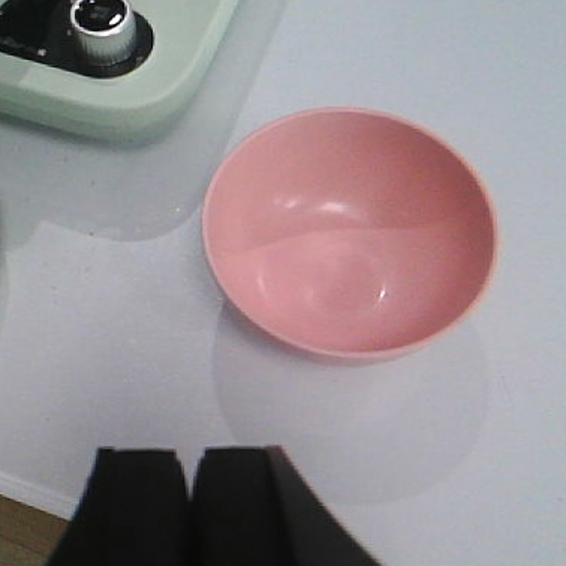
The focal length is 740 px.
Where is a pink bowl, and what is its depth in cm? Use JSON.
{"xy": [352, 228], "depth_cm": 39.2}
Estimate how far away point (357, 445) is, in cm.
35.8
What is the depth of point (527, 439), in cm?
35.6
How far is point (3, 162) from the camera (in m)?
0.435
